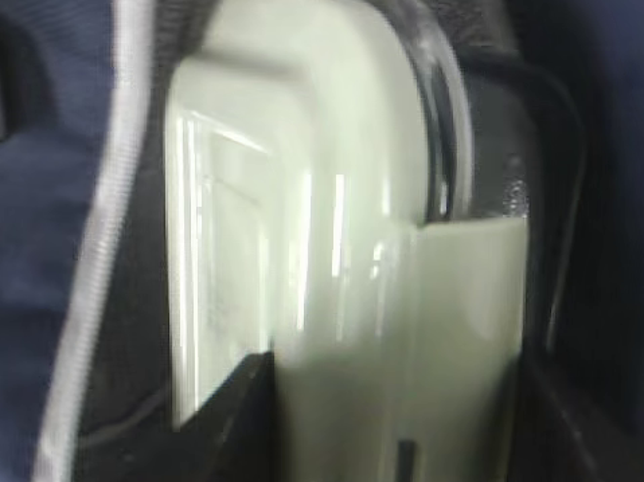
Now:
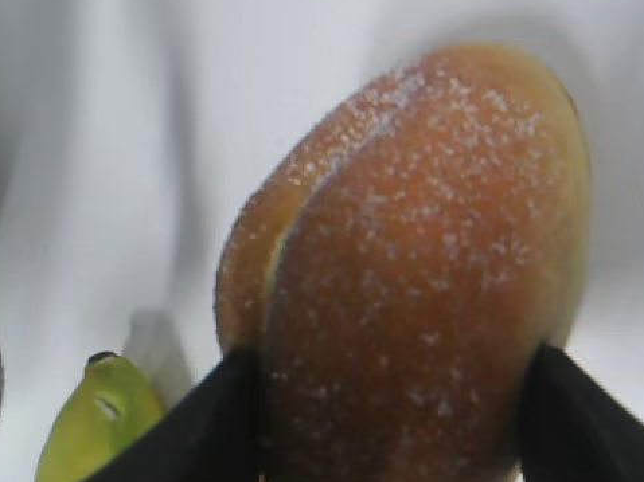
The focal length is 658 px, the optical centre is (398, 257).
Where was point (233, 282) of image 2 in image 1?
out of view
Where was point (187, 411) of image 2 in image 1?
on the gripper
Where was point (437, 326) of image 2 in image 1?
out of view
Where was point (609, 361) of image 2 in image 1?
out of view
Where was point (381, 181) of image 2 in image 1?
out of view
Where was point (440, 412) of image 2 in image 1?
out of view
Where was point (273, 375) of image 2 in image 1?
moved
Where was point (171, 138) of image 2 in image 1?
out of view
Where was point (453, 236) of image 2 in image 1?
out of view
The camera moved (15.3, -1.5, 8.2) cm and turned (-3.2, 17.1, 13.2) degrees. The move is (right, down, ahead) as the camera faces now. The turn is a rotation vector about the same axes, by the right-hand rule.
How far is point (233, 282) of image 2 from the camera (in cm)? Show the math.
Match in image 1: out of view, so can't triangulate
Depth by eye ≈ 12.0 cm
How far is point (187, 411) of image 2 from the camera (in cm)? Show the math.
Match in image 1: it moves with the camera, so can't triangulate
Depth by eye ≈ 9.4 cm
